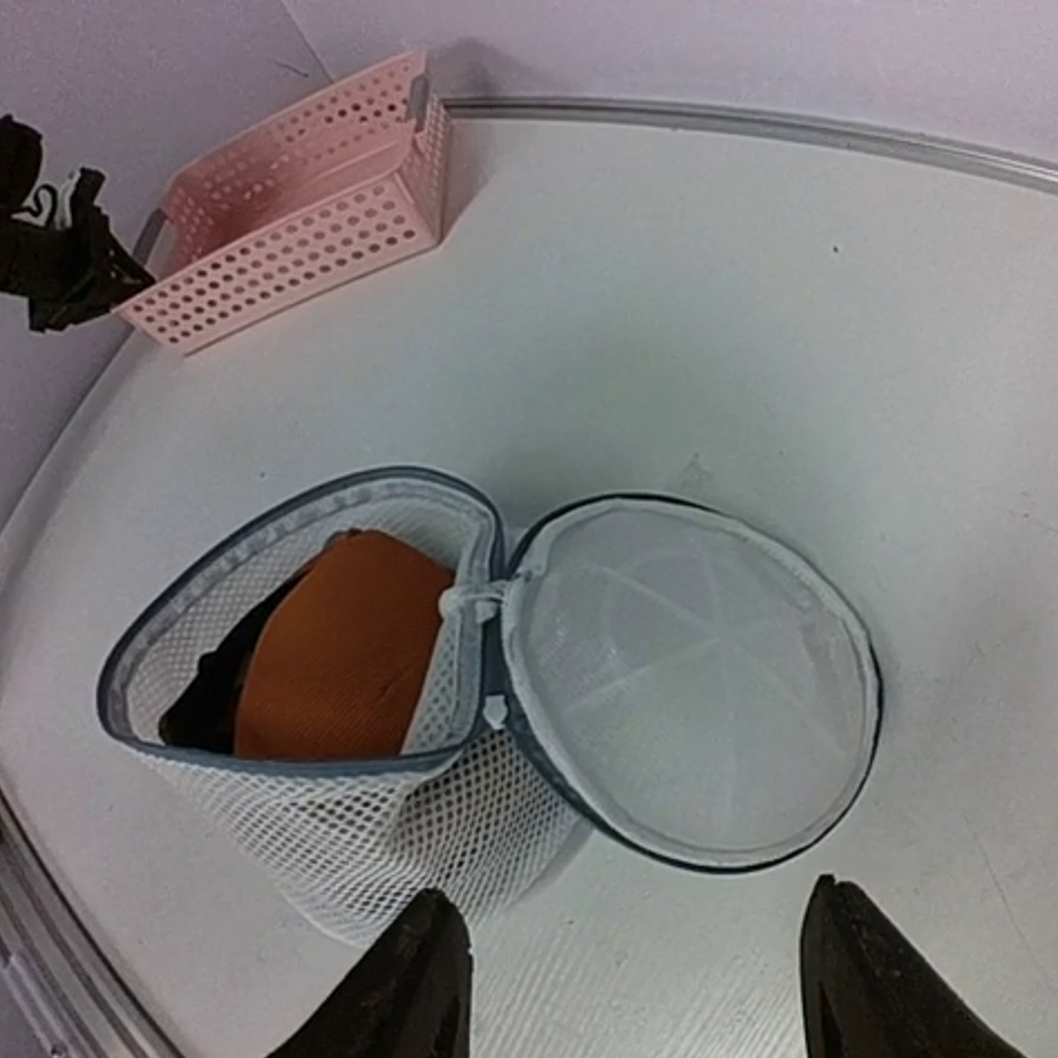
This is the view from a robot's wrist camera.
I'm curious how wide the laundry bag is. About 6.6 inches
Find the depth of the laundry bag. About 10.1 inches
